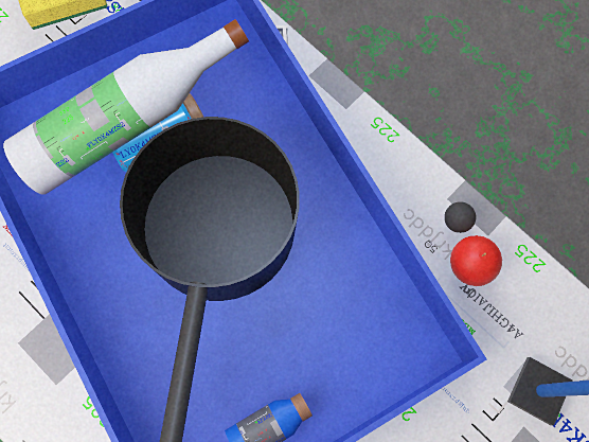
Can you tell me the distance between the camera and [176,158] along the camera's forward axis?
85.2 centimetres

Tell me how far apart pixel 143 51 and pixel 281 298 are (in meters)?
0.392

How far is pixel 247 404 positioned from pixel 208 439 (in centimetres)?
6.0

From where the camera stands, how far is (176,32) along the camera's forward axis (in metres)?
0.939

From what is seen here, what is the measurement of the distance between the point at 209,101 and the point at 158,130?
10.5 centimetres

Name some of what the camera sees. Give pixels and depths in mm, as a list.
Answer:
- ball (460, 217): 837 mm
- bottle (113, 110): 757 mm

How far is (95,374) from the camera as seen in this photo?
785 mm

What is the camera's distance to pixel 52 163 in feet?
2.517

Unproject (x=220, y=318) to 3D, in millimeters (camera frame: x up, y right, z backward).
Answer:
(-120, -91, -834)

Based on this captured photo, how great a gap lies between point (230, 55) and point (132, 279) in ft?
1.092

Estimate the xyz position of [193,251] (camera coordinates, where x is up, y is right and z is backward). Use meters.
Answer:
(-0.039, -0.127, -0.852)

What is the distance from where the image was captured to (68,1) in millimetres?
911

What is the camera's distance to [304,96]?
0.880 meters

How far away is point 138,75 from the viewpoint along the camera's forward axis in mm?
755

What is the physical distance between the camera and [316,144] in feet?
2.945
